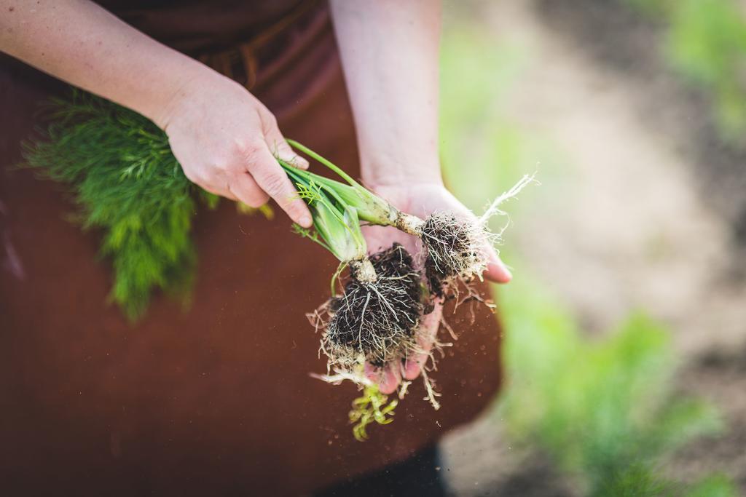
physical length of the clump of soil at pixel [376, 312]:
103 mm
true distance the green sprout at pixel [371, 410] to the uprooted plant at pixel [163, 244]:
239 mm
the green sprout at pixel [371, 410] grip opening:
35 mm
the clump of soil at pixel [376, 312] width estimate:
72 mm
